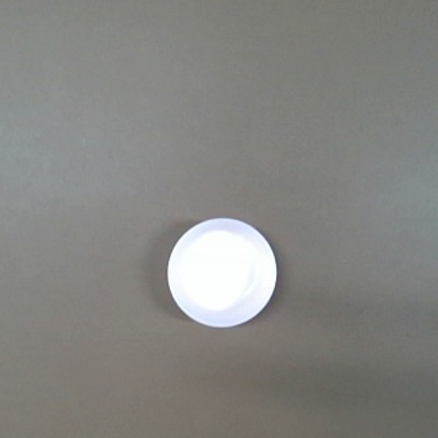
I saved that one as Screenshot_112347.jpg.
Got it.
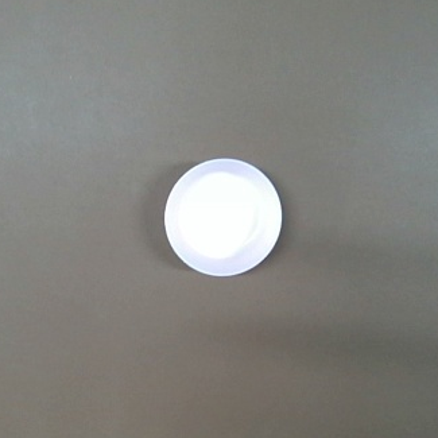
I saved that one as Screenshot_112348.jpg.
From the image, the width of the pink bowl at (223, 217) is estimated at 125 millimeters.
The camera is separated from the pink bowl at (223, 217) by 579 millimeters.
